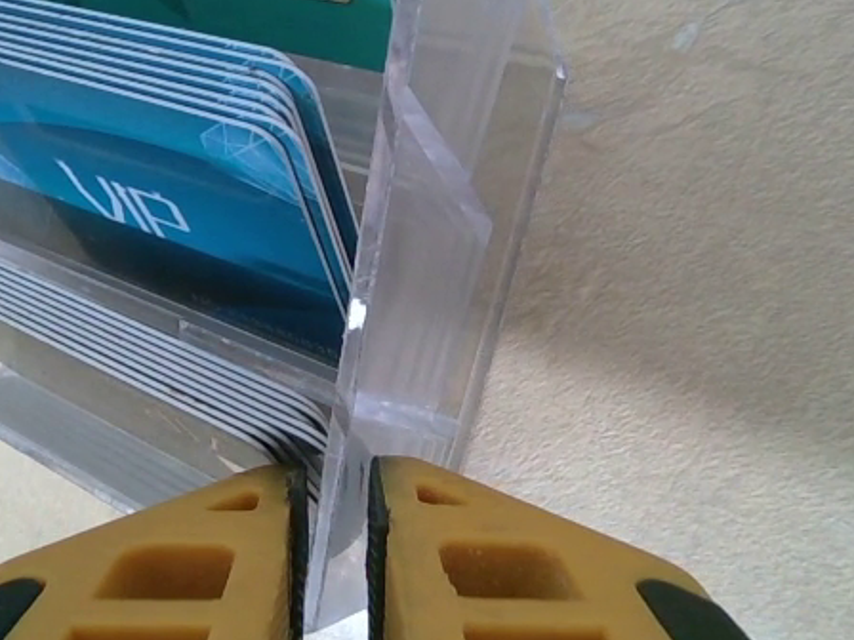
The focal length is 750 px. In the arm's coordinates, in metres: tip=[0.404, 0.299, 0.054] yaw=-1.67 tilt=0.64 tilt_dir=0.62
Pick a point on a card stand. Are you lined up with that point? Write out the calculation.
Card stand: pixel (422, 366)
Spot straight below the gripper: (421, 435)
Offset right in the image ≈ 0.006 m
Offset up in the image ≈ 0.015 m
Image right, in the arm's axes = (cos(yaw), sin(yaw)) = (cos(-1.67), sin(-1.67)) = (-0.099, -0.995)
Image up, in the arm's axes = (-sin(yaw), cos(yaw)) = (0.995, -0.099)
Move = offset right × image right + offset up × image up = 0.006 × (-0.099, -0.995) + 0.015 × (0.995, -0.099) = (0.014, -0.007) m
Target = tip + move = (0.404, 0.299) + (0.014, -0.007) = (0.418, 0.292) m
Distance to move = √(0.014² + (-0.007)²) = 0.016 m
Lined up (within 0.02 m)? 0.016 < 0.02, so yes
